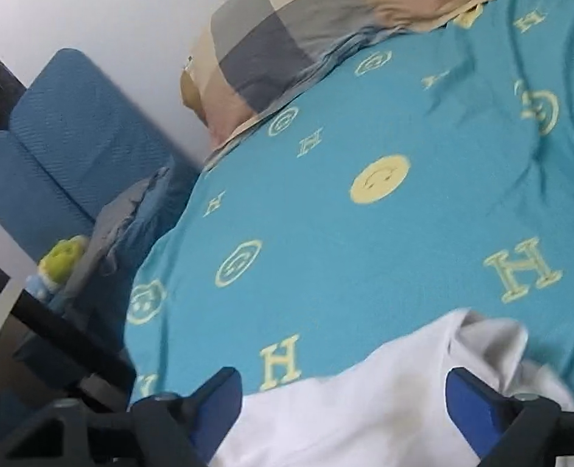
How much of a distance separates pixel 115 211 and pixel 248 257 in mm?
826

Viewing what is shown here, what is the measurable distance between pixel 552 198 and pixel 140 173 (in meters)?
1.27

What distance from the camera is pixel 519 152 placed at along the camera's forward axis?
1.184ft

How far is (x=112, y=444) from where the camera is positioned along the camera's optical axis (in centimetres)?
8.3

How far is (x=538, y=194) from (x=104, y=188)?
52.84 inches

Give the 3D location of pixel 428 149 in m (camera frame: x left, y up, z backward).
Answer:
(-0.145, 0.089, -0.451)

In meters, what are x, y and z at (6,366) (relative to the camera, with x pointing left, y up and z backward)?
(0.989, -0.427, -1.309)

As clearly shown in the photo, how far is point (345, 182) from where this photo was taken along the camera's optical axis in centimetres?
51.4

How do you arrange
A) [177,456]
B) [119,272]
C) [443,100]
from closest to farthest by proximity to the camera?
1. [177,456]
2. [443,100]
3. [119,272]

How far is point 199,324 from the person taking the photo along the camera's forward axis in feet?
1.73

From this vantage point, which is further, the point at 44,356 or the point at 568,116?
the point at 44,356

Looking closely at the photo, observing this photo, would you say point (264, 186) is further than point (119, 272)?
No

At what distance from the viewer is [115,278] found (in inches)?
43.61

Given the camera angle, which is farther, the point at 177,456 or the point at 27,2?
the point at 27,2

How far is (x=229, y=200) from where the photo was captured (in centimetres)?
74.1

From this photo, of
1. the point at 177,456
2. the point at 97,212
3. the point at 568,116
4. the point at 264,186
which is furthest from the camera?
the point at 97,212

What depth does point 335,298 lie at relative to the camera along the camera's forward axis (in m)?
0.38

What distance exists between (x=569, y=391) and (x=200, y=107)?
110.3 centimetres

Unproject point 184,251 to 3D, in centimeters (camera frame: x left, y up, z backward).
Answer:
(16.6, -2.7, -72.4)

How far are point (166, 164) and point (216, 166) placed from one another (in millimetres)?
484

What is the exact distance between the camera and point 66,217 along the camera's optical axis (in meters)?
1.41

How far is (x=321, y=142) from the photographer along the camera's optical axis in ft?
2.11

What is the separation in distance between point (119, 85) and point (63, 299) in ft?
2.17
